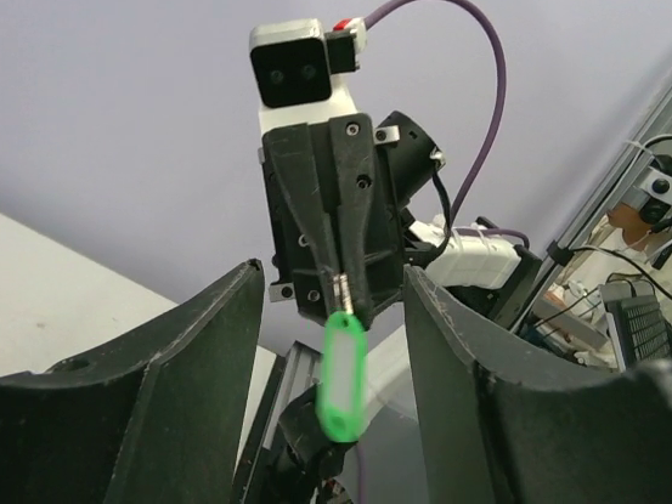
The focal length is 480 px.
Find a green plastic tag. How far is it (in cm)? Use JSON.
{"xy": [339, 394], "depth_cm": 16.9}
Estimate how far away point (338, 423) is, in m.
0.171
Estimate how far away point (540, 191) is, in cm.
76.8
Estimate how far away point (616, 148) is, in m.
0.736
